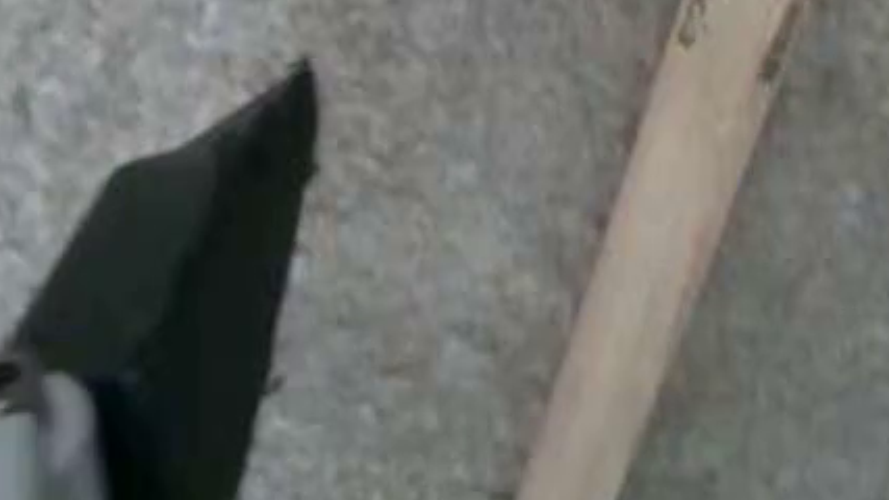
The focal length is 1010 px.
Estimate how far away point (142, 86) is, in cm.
15.6
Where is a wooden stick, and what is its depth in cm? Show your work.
Location: (588, 446)
Edge pixels: (658, 71), (766, 109)
Span in the image = √((766 - 658)² + (109 - 71)²) = 114 px
Physical span ≈ 1.5 cm
Depth = focal length · physical span / span in the image = 1010 · 1.5 / 114 = 13.3 cm
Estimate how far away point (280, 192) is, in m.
0.115
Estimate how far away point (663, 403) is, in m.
0.155
